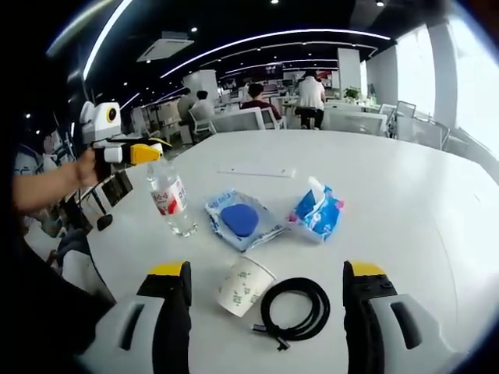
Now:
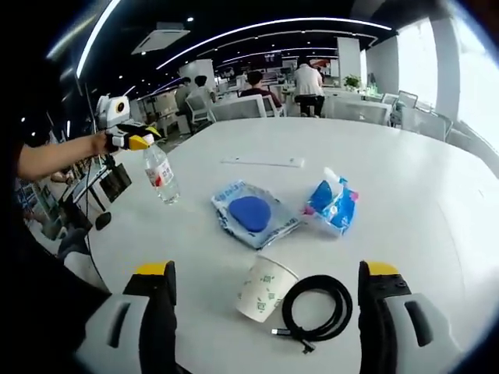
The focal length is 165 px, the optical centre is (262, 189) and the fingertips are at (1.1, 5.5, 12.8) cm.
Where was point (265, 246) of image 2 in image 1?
[249, 249]
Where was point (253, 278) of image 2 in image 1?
[232, 274]
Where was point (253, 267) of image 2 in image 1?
[234, 265]
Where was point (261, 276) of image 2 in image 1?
[238, 272]
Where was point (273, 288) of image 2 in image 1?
[249, 283]
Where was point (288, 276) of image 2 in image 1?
[264, 274]
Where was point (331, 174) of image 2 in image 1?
[316, 184]
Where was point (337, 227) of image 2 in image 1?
[319, 234]
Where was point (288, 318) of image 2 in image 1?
[265, 316]
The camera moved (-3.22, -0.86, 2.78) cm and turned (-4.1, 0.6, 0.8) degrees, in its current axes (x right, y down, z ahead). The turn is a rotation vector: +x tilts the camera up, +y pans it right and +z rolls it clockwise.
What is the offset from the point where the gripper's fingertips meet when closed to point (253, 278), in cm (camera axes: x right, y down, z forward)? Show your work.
Same point in image 1: (232, 274)
Lens distortion: too large to triangulate
Depth ~ 19.4 cm
Right of the camera ~ -1.3 cm
Down from the camera ~ 11.6 cm
Offset = (right, down, depth) - fingertips = (-1.3, 11.6, 19.4) - (1.1, 5.5, 12.8) = (-2.4, 6.1, 6.6) cm
Would the fingertips close on that exact spot? no
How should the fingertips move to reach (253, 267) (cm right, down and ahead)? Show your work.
Same point in image 1: (234, 265)
Lens distortion: too large to triangulate
Depth ~ 20.9 cm
Right of the camera ~ -1.2 cm
Down from the camera ~ 10.7 cm
Offset = (right, down, depth) - fingertips = (-1.2, 10.7, 20.9) - (1.1, 5.5, 12.8) = (-2.3, 5.2, 8.1) cm
Would the fingertips close on that exact spot? no
